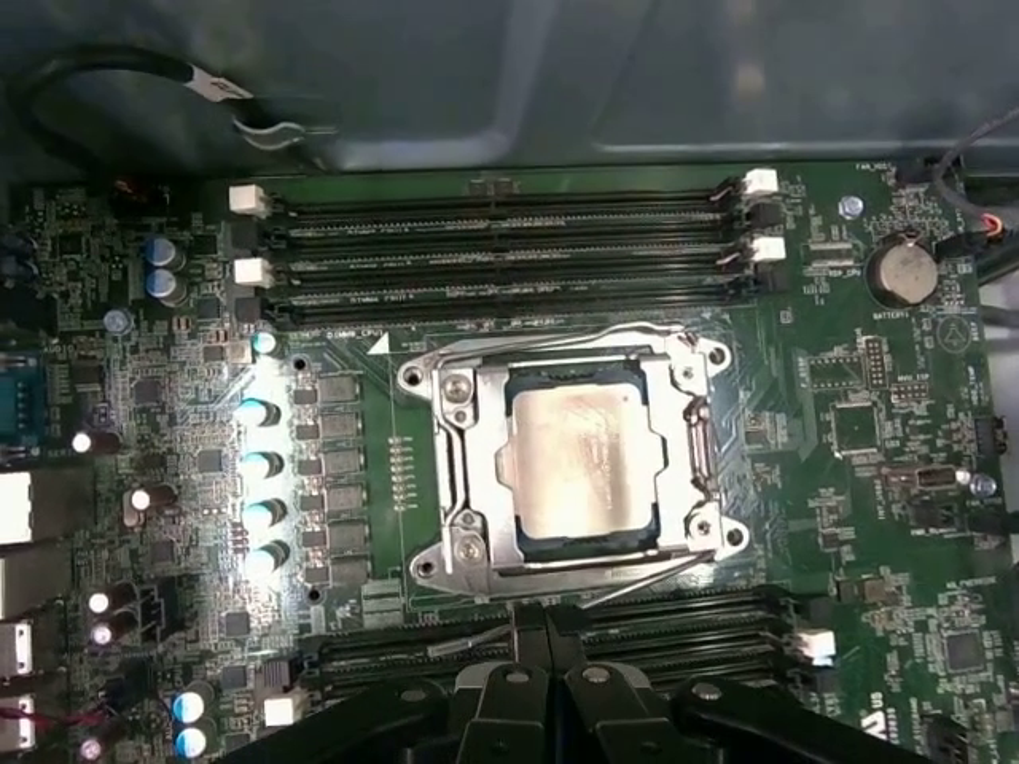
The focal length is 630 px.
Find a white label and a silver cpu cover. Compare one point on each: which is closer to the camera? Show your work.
White label: pixel (214, 88), depth ~ 14.3 cm
Silver cpu cover: pixel (575, 438), depth ~ 18.3 cm
Depths: 14.3 < 18.3
Closer: white label
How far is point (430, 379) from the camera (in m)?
0.18
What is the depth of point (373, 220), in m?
0.19
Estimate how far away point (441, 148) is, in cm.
18.7
